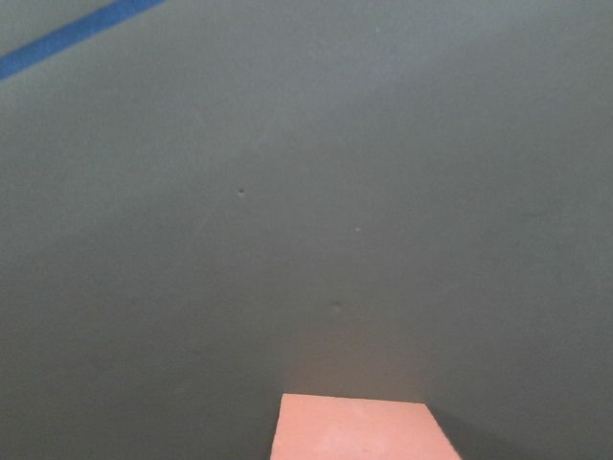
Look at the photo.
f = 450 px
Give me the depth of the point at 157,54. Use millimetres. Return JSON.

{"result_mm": 196}

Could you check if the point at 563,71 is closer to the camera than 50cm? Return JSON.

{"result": true}

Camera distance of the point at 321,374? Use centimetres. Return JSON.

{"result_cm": 19.4}

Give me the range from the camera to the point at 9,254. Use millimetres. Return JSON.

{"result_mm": 197}

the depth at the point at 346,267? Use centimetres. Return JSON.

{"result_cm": 19.4}

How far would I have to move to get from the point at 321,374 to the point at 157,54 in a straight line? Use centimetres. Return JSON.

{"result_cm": 15.8}

